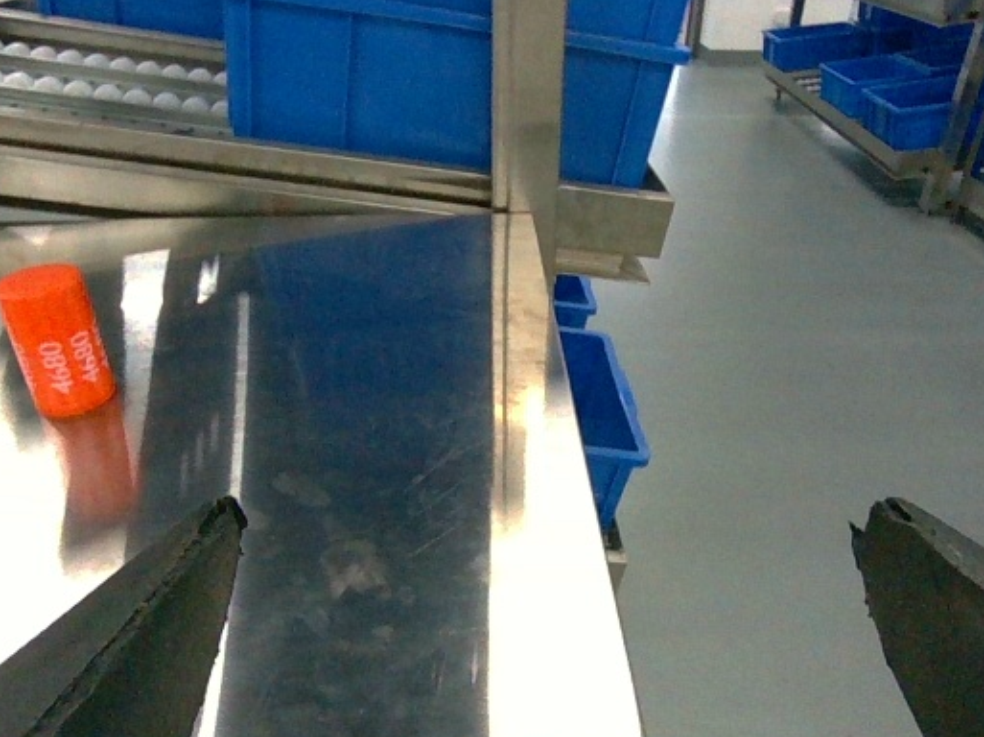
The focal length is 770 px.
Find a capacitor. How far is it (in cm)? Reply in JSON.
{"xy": [56, 340], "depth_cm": 45.0}
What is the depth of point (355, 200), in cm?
78.0
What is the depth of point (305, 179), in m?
0.80
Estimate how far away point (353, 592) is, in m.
0.35
